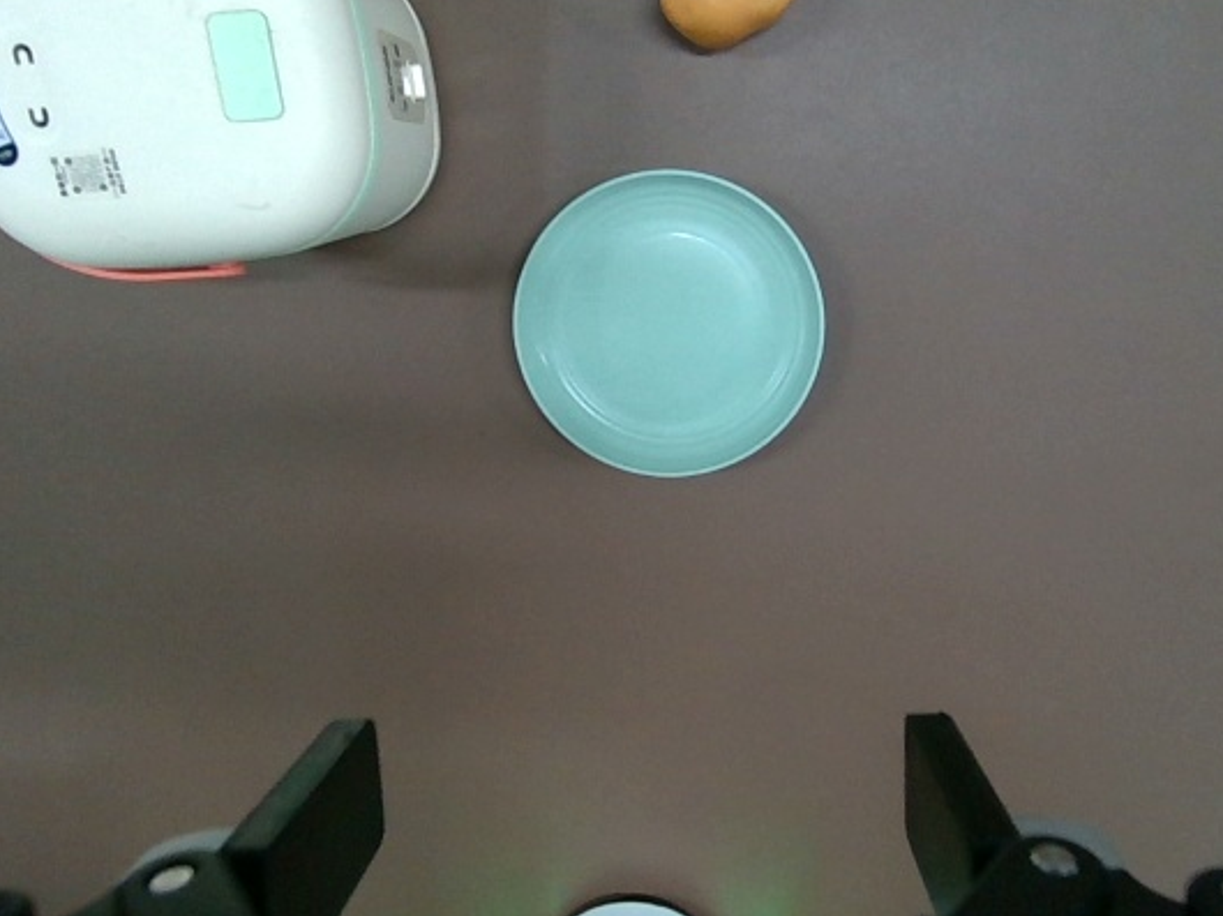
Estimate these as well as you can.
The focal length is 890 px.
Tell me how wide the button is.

26 millimeters.

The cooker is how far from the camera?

374 millimeters.

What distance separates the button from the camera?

374 millimeters.

